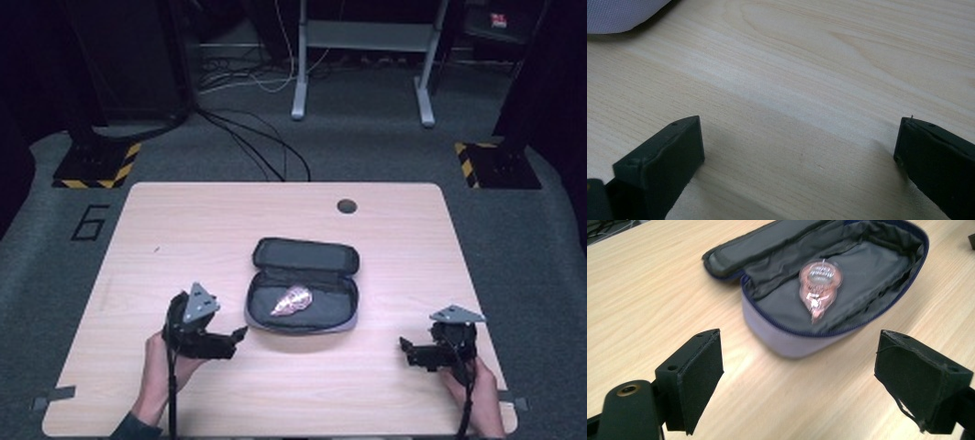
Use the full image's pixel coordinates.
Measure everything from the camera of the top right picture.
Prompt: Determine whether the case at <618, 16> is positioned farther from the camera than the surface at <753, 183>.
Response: yes

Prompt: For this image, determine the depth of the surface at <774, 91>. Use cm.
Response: 11.5 centimetres

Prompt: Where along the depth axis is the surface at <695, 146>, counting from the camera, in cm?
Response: 7.5 centimetres

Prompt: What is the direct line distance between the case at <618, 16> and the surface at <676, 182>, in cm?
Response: 11.5 centimetres

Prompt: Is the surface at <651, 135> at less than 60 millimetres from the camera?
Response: no

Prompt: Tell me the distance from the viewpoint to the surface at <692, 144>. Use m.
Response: 0.071 metres

